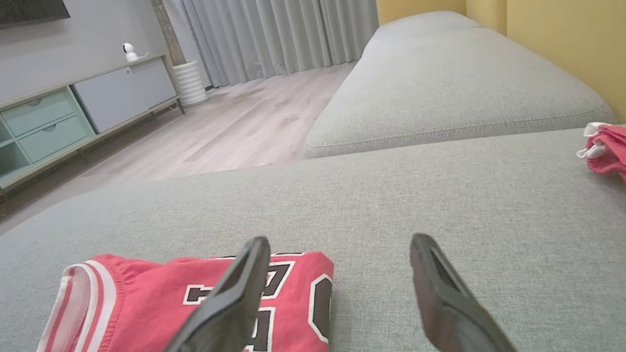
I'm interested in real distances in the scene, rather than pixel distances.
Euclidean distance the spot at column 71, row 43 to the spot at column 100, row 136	2.6 feet
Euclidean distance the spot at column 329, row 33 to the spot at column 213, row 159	8.0 feet
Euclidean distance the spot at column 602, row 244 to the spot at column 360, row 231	0.6 feet
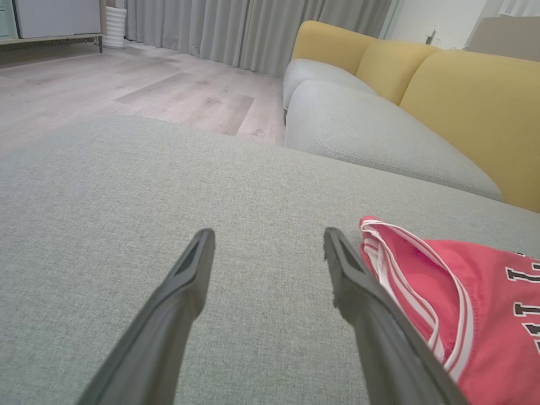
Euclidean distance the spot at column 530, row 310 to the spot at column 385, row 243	0.4 feet
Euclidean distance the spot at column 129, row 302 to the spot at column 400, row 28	11.0 feet
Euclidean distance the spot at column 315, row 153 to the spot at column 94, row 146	1.7 feet
